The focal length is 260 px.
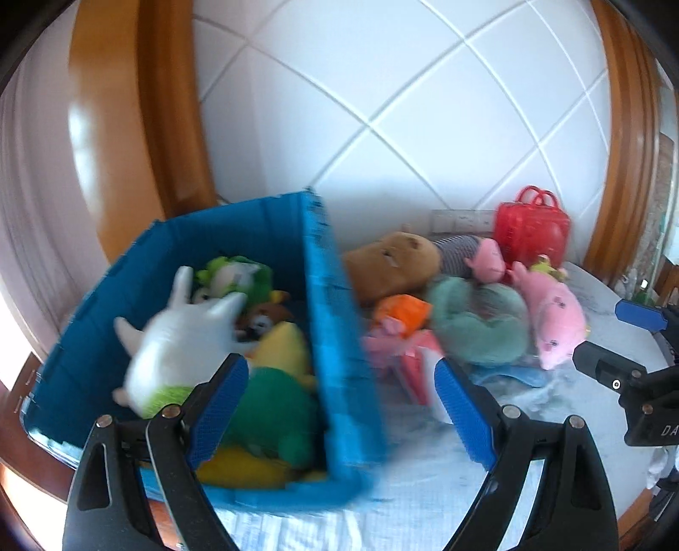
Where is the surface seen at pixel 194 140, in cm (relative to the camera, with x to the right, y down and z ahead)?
(-34.4, -34.5, 47.9)

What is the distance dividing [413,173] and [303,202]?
0.33 meters

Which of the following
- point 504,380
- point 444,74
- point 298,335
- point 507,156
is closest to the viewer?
point 298,335

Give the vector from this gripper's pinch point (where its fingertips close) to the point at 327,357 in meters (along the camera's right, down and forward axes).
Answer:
(-0.008, 0.016, 0.052)

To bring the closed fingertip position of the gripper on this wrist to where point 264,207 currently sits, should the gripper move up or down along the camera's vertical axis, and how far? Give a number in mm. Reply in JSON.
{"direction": "up", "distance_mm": 214}

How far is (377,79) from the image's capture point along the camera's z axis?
0.51 m

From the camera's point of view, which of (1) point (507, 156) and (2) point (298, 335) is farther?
(1) point (507, 156)

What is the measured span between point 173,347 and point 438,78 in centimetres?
81.6

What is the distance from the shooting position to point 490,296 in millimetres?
535

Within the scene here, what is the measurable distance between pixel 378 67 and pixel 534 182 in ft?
2.11

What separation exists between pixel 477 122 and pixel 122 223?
1.05 meters

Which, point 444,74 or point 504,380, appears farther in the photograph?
point 444,74

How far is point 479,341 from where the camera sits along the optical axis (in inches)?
17.68

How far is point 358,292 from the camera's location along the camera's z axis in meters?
0.61

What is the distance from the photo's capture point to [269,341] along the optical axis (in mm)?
343

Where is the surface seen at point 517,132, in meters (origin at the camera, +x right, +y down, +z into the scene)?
(0.568, -0.490, 0.574)

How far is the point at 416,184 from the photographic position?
2.265ft

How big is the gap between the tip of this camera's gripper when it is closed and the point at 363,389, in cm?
5.4

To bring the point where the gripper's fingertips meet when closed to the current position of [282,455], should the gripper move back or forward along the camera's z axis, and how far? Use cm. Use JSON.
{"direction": "forward", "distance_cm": 10.4}

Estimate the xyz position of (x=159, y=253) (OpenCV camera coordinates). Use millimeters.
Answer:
(-414, -76, 495)

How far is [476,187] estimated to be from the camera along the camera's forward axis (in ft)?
2.28

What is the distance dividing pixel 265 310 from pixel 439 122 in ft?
2.20

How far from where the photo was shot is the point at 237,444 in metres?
0.25

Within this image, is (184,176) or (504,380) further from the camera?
(184,176)

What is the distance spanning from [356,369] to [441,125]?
2.311 feet

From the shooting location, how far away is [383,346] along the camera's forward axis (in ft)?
1.53

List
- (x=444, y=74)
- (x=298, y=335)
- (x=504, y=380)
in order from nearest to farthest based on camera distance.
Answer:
(x=298, y=335) → (x=504, y=380) → (x=444, y=74)
